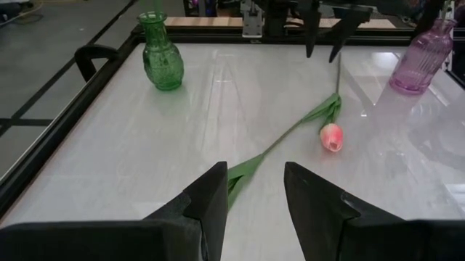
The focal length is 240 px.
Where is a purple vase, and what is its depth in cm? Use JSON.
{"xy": [430, 48], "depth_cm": 40.0}
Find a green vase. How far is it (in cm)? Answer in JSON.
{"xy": [163, 64], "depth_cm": 42.8}
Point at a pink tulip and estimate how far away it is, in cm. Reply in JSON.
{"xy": [331, 130], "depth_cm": 34.3}
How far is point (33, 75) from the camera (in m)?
2.146
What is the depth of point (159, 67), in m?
0.428
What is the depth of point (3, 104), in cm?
184.1
